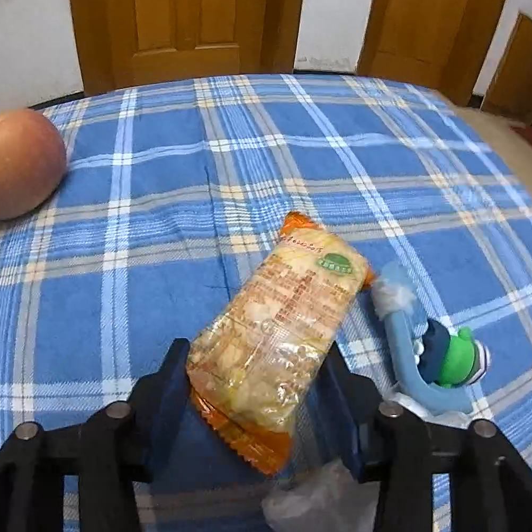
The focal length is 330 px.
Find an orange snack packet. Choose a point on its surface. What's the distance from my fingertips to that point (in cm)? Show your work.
Where the fingertips would meet: pixel (258, 349), depth ≈ 13.1 cm
Orange snack packet: pixel (252, 364), depth ≈ 10.0 cm
Forward = object depth - fingertip depth = 10.0 - 13.1 = -3.1 cm
Right of the fingertips ≈ -0.2 cm
Down from the fingertips ≈ -0.3 cm
Distance = √(forward² + right² + down²) = √((-3.1)² + (-0.2)² + (-0.3)²) = 3.1 cm
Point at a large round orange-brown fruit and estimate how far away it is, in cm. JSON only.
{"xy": [8, 159], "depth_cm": 12.8}
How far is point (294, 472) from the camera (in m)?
0.101
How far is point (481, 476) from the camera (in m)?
0.048
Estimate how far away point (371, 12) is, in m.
1.147
